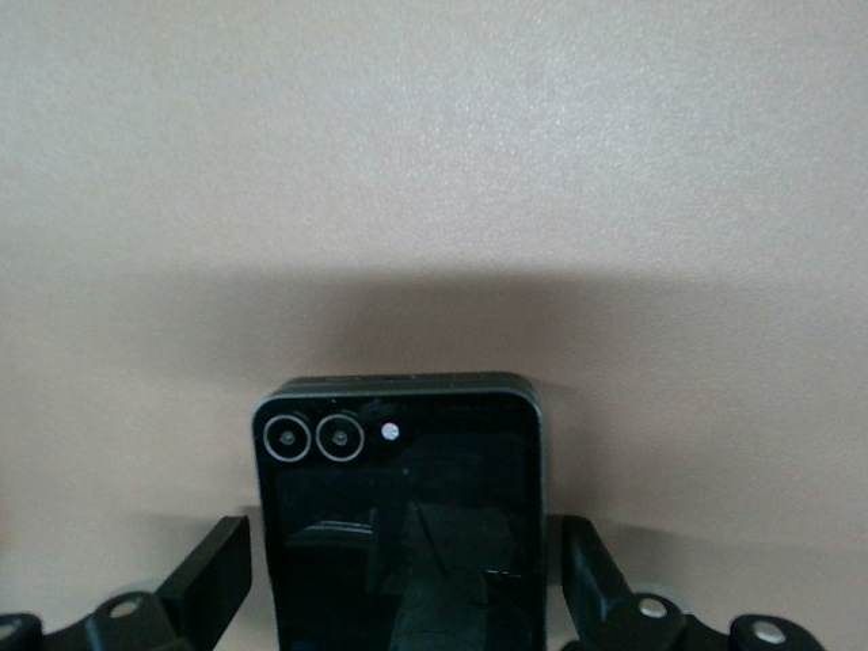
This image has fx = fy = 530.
Operator: How far do the arm's fingertips sit from the long slim black phone at (402,480)?
Robot: 0.050 m
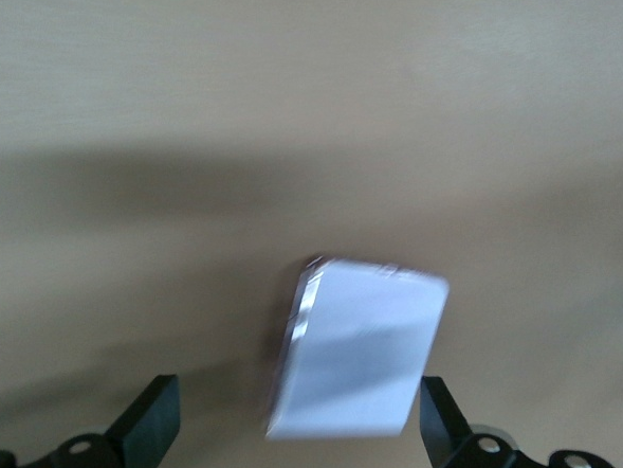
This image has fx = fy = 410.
Operator: How far do the arm's fingertips sit from the pale lavender squarish phone at (363,318)?
Robot: 0.051 m
